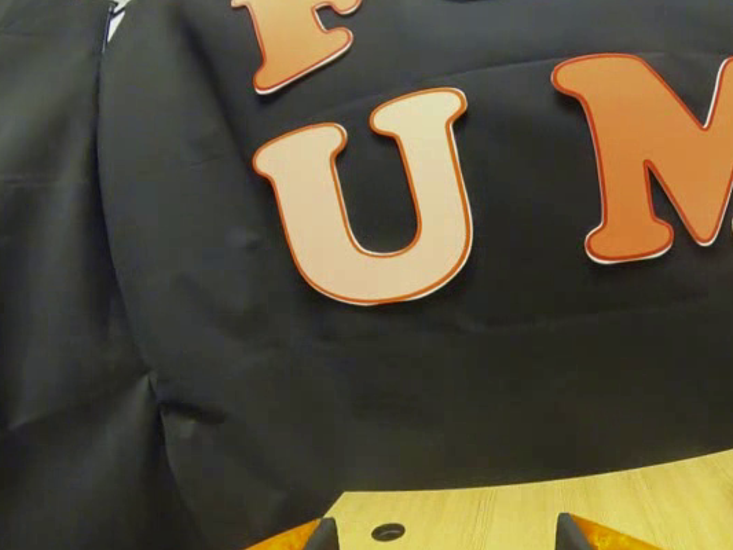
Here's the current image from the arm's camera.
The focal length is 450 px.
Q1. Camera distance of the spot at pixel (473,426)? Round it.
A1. Seen from the camera, the spot at pixel (473,426) lies at a depth of 19 inches.

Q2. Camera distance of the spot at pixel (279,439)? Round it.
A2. Seen from the camera, the spot at pixel (279,439) lies at a depth of 23 inches.

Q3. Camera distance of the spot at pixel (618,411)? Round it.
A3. Seen from the camera, the spot at pixel (618,411) lies at a depth of 17 inches.

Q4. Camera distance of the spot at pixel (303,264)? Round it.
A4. Seen from the camera, the spot at pixel (303,264) lies at a depth of 21 inches.

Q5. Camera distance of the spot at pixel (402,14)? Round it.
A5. Seen from the camera, the spot at pixel (402,14) lies at a depth of 19 inches.

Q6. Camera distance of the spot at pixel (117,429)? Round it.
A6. Seen from the camera, the spot at pixel (117,429) lies at a depth of 19 inches.

